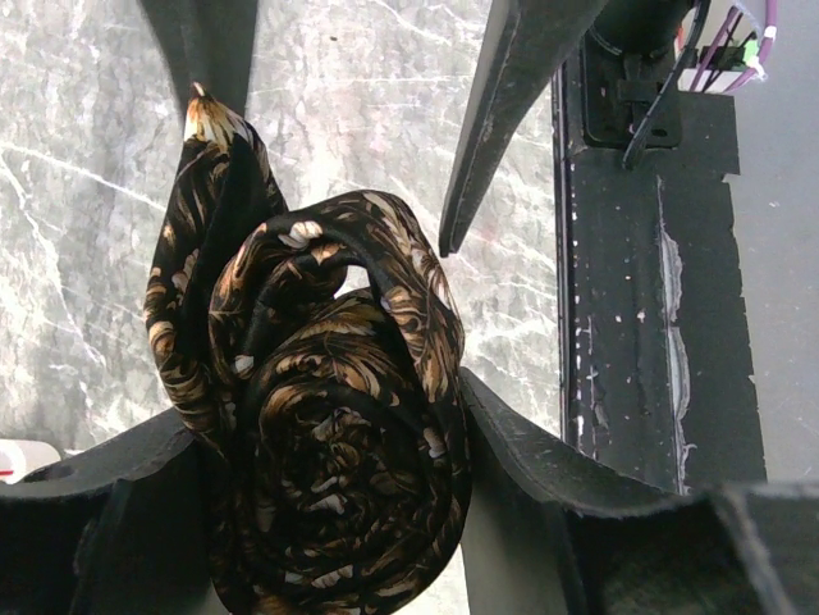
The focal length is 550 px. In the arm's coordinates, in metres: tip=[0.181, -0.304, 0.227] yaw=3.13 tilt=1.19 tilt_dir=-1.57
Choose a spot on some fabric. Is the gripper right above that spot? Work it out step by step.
Fabric: pixel (307, 377)
Where the gripper would land: (357, 375)
Offset right in the picture ≈ -0.006 m
Offset up in the picture ≈ -0.010 m
Picture right, in the arm's axes = (cos(yaw), sin(yaw)) = (cos(3.13), sin(3.13)) = (-1.000, 0.012)
Picture up, in the arm's axes = (-sin(yaw), cos(yaw)) = (-0.012, -1.000)
Move = offset right × picture right + offset up × picture up = -0.006 × (-1.000, 0.012) + (-0.010) × (-0.012, -1.000) = (0.006, 0.010) m
Goal = tip + move = (0.181, -0.304) + (0.006, 0.010) = (0.187, -0.294) m
Distance to move = √(0.006² + 0.010²) = 0.012 m
Lined up (within 0.02 m)? 0.012 < 0.02, so yes
